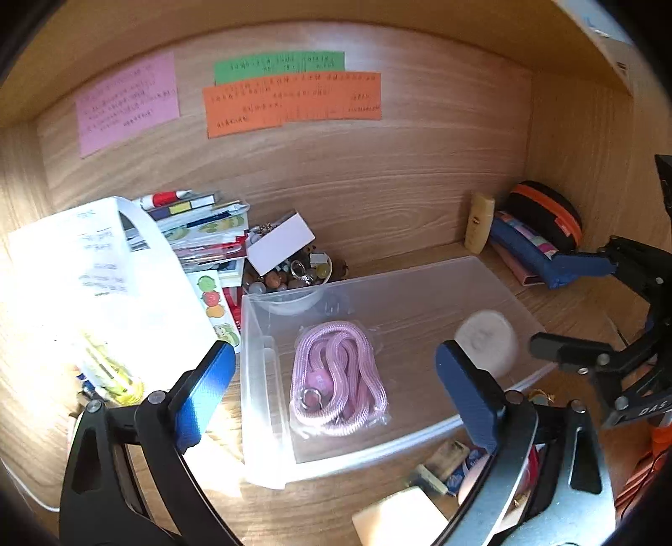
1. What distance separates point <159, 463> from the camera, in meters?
It's about 0.04 meters away.
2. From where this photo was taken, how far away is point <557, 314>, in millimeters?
Maybe 275 millimeters.
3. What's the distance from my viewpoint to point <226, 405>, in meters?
Roughly 0.21 meters.
